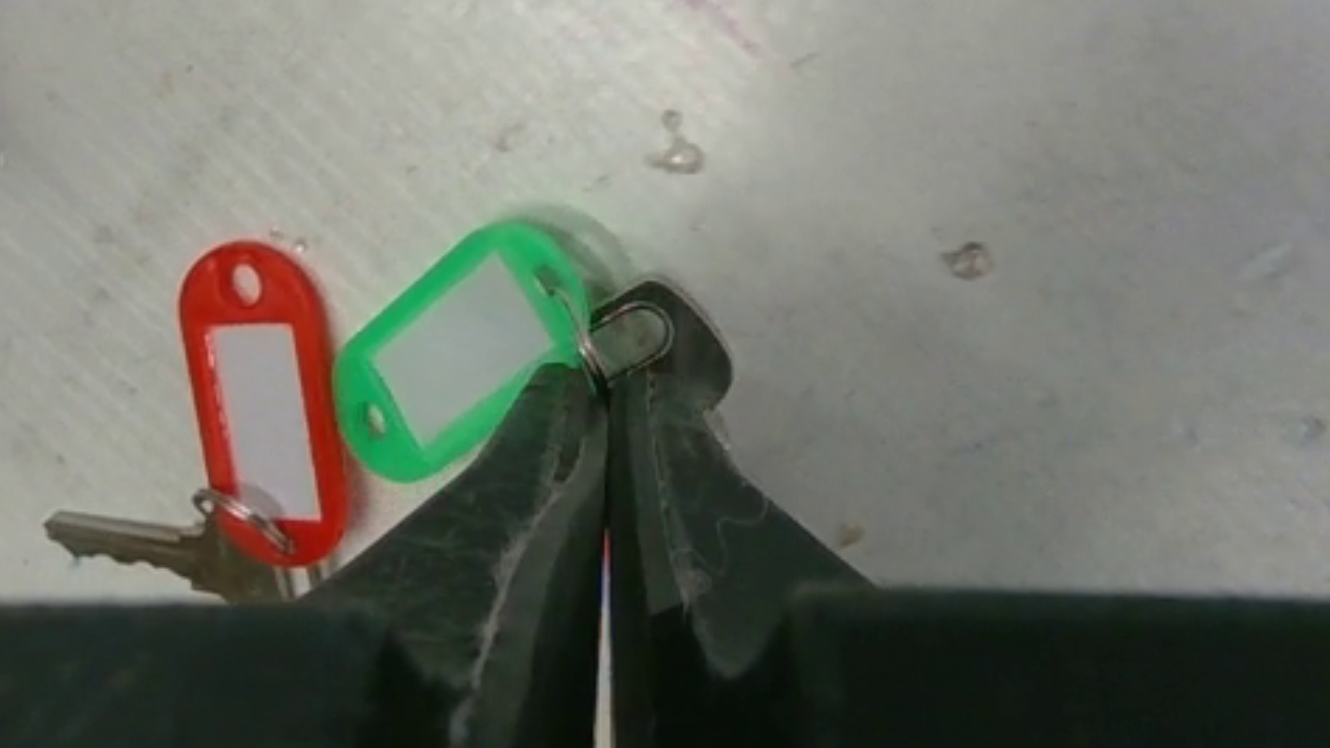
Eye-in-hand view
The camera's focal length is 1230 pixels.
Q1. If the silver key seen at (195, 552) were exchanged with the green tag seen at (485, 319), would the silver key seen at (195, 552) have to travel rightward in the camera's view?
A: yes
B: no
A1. A

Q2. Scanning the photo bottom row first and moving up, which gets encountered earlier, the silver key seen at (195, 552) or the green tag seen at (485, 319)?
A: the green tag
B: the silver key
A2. B

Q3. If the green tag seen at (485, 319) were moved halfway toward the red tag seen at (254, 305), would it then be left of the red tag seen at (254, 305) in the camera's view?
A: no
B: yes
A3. A

